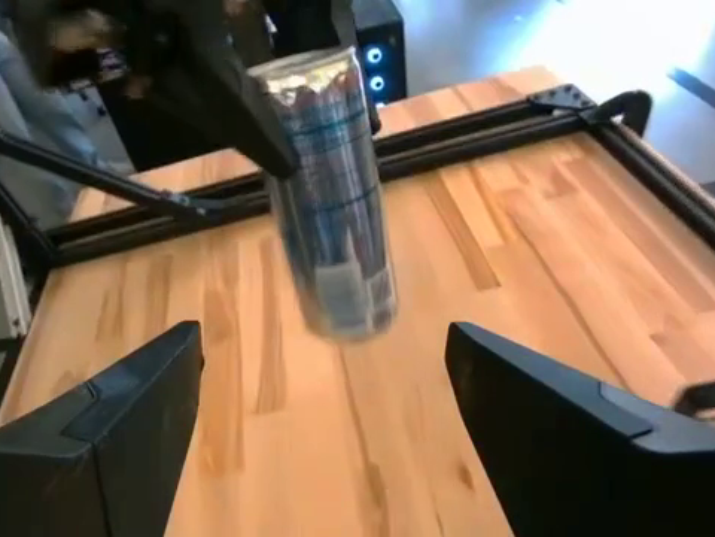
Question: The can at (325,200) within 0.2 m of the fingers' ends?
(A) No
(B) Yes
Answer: B

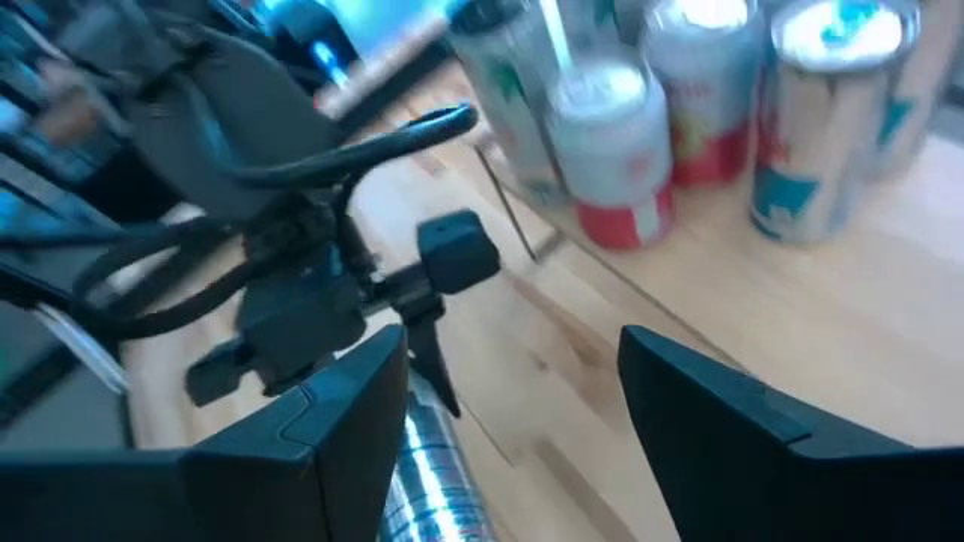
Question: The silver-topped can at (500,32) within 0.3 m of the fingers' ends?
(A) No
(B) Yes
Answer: B

